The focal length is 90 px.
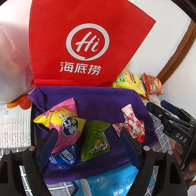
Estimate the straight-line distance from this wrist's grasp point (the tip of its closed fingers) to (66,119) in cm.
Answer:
3.8

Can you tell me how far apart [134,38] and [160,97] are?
0.572m

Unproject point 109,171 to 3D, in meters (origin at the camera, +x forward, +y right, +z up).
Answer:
(0.127, 0.025, -0.131)

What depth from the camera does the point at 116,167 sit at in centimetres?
13.9

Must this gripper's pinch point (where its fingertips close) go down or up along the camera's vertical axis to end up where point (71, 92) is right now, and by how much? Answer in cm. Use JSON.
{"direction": "up", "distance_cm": 5.9}

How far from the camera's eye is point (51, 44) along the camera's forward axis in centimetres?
13.2

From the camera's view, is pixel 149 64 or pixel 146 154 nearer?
pixel 146 154

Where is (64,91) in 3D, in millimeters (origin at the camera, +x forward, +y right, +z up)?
(223, -83, 18)

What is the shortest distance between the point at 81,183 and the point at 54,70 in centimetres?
24.8

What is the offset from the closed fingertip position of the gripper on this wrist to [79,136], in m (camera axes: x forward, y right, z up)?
(0.032, -0.021, -0.027)

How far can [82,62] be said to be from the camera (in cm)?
19.0

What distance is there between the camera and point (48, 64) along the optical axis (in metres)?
0.165

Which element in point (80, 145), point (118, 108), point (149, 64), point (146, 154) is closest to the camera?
point (146, 154)

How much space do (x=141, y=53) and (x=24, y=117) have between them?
49.5 cm

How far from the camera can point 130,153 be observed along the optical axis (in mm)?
76

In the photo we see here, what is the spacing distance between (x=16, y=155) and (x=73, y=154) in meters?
0.096

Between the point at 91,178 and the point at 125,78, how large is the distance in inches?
12.58

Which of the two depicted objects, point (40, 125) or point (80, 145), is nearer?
point (40, 125)

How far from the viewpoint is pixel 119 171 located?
0.125m

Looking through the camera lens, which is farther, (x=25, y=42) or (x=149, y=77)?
(x=149, y=77)

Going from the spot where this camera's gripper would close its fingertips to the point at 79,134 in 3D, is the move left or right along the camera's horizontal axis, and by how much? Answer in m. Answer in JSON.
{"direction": "left", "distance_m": 0.020}

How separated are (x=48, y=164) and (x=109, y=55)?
10.15 inches

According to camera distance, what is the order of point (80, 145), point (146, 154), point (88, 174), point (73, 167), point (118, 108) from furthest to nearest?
point (118, 108)
point (80, 145)
point (73, 167)
point (88, 174)
point (146, 154)

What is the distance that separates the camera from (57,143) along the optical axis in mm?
117

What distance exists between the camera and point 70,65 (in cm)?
18.6

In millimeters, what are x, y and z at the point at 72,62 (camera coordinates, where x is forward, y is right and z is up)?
(183, -53, 76)

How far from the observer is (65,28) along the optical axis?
0.117 metres
